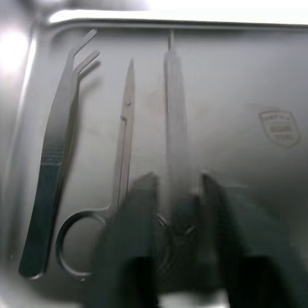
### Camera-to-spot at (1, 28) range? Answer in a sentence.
In camera coordinates, the spot at (1, 28) has a depth of 12.4 centimetres.

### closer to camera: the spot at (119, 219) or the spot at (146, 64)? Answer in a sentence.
Of the spot at (119, 219) and the spot at (146, 64), the lower depth value goes to the spot at (119, 219).

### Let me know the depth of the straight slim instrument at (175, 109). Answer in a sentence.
The distance from the camera to the straight slim instrument at (175, 109) is 12.8 centimetres.

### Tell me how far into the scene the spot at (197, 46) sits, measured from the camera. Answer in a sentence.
The spot at (197, 46) has a depth from the camera of 14.9 centimetres.

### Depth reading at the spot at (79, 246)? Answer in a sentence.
From the lens, the spot at (79, 246) is about 9.3 centimetres away.

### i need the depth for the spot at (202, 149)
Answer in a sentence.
The spot at (202, 149) lies at roughly 11.8 centimetres from the camera.

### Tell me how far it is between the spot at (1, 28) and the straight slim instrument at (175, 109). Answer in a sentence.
The distance separating the spot at (1, 28) and the straight slim instrument at (175, 109) is roughly 9.5 centimetres.

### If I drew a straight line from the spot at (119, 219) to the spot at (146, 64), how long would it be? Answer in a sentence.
Taking depth into account, the spot at (119, 219) and the spot at (146, 64) are 9.7 centimetres apart.

